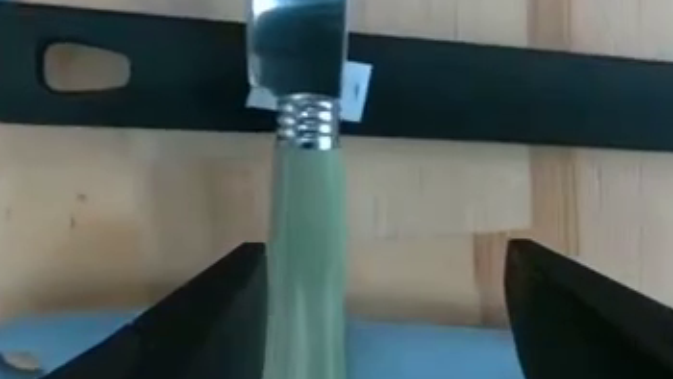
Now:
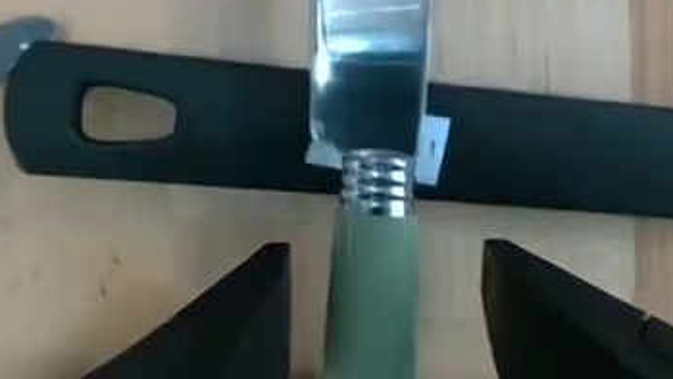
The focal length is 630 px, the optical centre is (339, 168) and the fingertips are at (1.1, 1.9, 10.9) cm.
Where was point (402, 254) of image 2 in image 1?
[328, 181]
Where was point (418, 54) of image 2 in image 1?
[341, 3]
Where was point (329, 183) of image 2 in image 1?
[266, 123]
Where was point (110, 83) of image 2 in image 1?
[68, 39]
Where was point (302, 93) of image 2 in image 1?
[240, 45]
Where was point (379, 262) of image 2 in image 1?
[313, 194]
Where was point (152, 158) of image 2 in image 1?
[111, 106]
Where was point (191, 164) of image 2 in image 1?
[145, 110]
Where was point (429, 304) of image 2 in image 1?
[352, 221]
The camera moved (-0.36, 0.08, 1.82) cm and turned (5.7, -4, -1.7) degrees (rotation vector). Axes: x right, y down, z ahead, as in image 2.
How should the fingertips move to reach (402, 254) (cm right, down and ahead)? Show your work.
In image 1: (328, 181)
Lens distortion: small
With the camera's turn undone = (328, 181) rotated by (-5.7, 4, 1.7) degrees = (371, 244)
Shift in x = 371 − 402 = -31 px
Pixels from centre = 371 − 339 = 32 px
Depth = (focal length × move right − pixels from centre × move ahead) ÷ shift = (630 × (-0.36) − 32 × 1.82) ÷ (-31) = (-226.8 − 58.24) ÷ (-31) = -285.04 ÷ (-31) = 9.2 cm
Right of the camera = (x − centre x) × depth ÷ focal length = (402 − 339) × 9.2 ÷ 630 = 0.9 cm
Down from the camera = (y − centre y) × depth ÷ focal length = (254 − 168) × 9.2 ÷ 630 = 1.3 cm
Offset = (right, down, depth) − fingertips = (0.9, 1.3, 9.2) − (1.1, 1.9, 10.9) = (-0.2, -0.6, -1.7) cm
Is that point where the fingertips would close? maybe
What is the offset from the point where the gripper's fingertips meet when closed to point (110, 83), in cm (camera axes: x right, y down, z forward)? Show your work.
In image 1: (68, 39)
Lens distortion: small
With the camera's turn undone = (68, 39) rotated by (-5.7, 4, 1.7) degrees = (125, 99)
Shift in y = 99 − 83 = 16 px
Pixels from centre = 99 − 168 = -69 px
Depth = (focal length × move down − pixels from centre × move ahead) ÷ shift = (630 × 0.08 − (-69) × 1.82) ÷ 16 = (50.4 − (-125.58)) ÷ 16 = 175.98 ÷ 16 = 11.0 cm
Right of the camera = (x − centre x) × depth ÷ focal length = (110 − 339) × 11.0 ÷ 630 = -4.0 cm
Down from the camera = (y − centre y) × depth ÷ focal length = (83 − 168) × 11.0 ÷ 630 = -1.5 cm
Offset = (right, down, depth) − fingertips = (-4.0, -1.5, 11.0) − (1.1, 1.9, 10.9) = (-5.1, -3.4, 0.1) cm
Is that point where the fingertips would close? no
